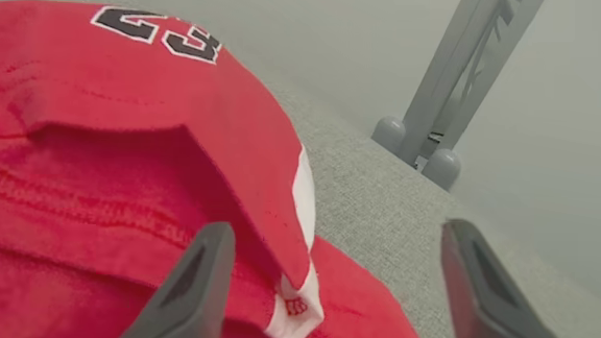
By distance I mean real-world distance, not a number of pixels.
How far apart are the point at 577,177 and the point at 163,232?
0.505 meters

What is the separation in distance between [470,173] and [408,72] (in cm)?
14.0

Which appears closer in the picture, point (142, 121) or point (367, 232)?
point (142, 121)

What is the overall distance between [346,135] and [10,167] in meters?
0.239

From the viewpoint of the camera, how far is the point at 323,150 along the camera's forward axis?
0.315 metres

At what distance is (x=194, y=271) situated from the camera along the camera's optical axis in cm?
9.4

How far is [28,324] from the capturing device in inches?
4.75

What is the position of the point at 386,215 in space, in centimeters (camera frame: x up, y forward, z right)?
(-2.6, 28.3, 4.7)

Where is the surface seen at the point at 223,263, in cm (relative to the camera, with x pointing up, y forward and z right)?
(-1.8, 9.9, -1.4)

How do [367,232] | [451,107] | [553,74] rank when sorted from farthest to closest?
[451,107]
[553,74]
[367,232]

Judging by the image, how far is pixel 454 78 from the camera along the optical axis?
567 mm

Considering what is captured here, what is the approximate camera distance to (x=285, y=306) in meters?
0.156

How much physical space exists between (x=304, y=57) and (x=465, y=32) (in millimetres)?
220

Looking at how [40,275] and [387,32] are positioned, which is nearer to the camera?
[40,275]

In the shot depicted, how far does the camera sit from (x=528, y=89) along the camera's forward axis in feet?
1.717

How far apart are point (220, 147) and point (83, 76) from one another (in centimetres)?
4.1

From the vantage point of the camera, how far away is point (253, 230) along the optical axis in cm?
14.4

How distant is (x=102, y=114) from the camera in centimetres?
13.1

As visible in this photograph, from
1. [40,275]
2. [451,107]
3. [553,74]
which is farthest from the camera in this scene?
[451,107]

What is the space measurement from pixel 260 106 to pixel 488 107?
451mm

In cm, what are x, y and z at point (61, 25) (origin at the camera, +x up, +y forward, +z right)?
(4.1, 14.9, -6.9)

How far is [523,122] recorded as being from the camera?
0.538 meters
